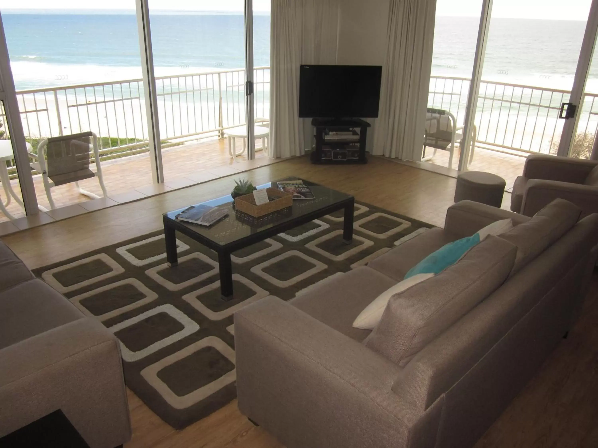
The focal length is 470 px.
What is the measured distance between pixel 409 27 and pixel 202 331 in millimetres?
4484

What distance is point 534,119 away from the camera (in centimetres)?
579

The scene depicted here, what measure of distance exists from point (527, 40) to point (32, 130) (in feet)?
18.2

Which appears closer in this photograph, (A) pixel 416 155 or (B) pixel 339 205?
(B) pixel 339 205

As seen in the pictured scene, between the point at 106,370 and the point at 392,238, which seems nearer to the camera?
the point at 106,370

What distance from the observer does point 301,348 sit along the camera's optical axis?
1.72 m

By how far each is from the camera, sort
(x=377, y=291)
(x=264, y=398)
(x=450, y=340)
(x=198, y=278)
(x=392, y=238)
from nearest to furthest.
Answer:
(x=450, y=340), (x=264, y=398), (x=377, y=291), (x=198, y=278), (x=392, y=238)

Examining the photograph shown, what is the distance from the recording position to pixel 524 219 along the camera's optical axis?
114 inches

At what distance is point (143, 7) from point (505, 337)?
431 centimetres

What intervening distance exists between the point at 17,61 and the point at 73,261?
2135 millimetres

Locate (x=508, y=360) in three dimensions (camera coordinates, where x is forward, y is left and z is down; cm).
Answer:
(197, -88, 57)

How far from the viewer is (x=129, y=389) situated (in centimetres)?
241

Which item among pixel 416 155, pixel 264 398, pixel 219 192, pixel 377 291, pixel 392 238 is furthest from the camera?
pixel 416 155

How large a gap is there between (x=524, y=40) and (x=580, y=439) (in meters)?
4.50

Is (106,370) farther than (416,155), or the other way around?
(416,155)

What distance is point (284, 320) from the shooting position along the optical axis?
1.86 metres

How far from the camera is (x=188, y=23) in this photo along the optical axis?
7.25 metres

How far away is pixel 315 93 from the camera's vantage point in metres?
5.86

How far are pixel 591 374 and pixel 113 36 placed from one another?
11810 millimetres

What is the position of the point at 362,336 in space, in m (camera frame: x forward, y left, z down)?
(2.13, -0.29, 0.51)

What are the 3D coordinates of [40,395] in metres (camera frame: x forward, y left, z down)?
(1.62, 0.89, 0.60)

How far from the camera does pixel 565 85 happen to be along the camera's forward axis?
5.01 meters

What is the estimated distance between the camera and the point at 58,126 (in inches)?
210
